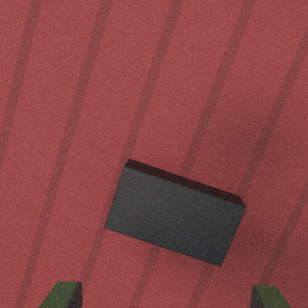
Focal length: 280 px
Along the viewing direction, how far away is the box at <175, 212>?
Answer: 17.3 centimetres
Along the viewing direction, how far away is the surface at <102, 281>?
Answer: 21.1 centimetres
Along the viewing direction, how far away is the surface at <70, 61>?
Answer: 18.1 centimetres
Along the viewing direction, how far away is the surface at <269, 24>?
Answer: 16.8 centimetres
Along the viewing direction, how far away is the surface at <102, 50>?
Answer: 17.9 centimetres
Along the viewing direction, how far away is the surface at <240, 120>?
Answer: 18.1 centimetres
